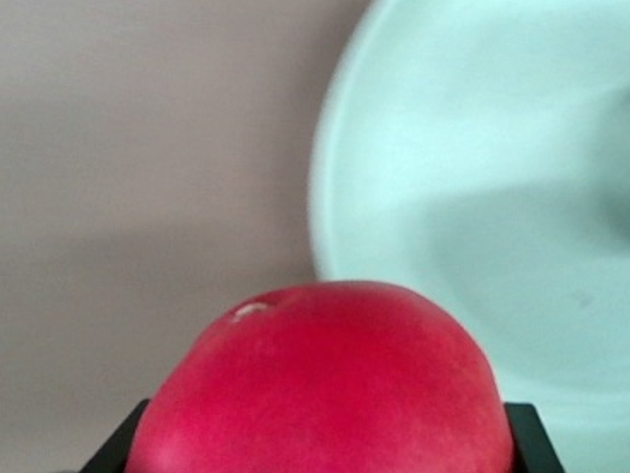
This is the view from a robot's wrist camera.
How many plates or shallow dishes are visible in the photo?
One.
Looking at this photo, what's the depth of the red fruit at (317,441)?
about 109 millimetres
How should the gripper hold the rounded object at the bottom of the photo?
Gently but securely, from both sides.
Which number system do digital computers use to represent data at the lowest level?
The binary system.
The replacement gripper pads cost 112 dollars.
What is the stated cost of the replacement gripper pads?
The replacement gripper pads cost 112 dollars.
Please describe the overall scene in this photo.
A smooth, rounded red object is held between dark gripper fingers at the bottom of the view. A pale green, dish-like item lies on the right, partly out of frame. Both appear above a plain greyish surface.
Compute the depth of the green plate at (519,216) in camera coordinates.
about 235 millimetres
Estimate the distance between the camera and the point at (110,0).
about 222 millimetres
